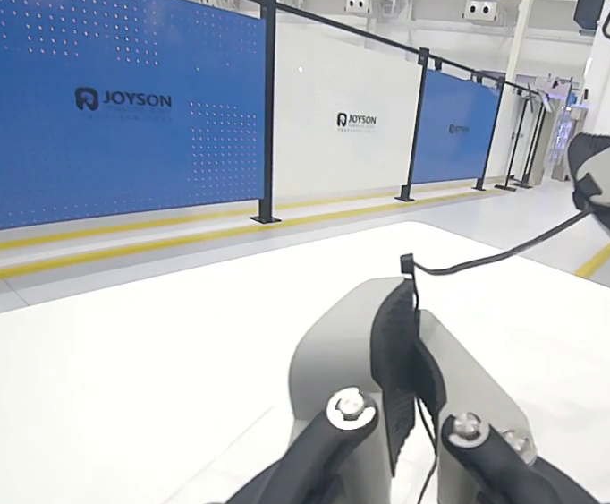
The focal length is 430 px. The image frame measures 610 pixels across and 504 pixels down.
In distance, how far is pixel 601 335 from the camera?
412 millimetres

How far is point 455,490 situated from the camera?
7.9 cm

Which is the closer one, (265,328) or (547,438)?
(547,438)

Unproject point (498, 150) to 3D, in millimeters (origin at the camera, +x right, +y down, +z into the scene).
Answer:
(2055, -1115, 4445)

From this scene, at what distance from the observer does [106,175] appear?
2181 mm

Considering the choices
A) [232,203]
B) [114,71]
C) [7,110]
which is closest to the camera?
[7,110]

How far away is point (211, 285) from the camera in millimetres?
492

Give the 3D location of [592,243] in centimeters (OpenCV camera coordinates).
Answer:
(201.3, -9.0, 271.0)

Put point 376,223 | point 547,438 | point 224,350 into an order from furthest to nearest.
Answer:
point 376,223, point 224,350, point 547,438

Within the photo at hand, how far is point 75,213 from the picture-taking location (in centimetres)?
215.1

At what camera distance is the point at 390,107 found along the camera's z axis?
3277 millimetres

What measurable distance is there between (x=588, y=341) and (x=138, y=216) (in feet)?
7.99

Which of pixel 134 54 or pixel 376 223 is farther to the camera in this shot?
pixel 376 223

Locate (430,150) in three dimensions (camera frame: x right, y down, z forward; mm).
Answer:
(1107, -909, 3805)

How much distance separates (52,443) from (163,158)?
219.1 centimetres

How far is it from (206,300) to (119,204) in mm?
1974

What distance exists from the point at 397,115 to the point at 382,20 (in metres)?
2.70

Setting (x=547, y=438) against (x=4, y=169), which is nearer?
(x=547, y=438)

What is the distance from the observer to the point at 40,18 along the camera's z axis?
1856 millimetres

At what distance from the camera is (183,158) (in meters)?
2.39

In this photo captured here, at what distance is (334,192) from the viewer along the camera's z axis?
3.23m

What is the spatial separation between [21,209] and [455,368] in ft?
7.37

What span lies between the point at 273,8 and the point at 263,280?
2.30 meters
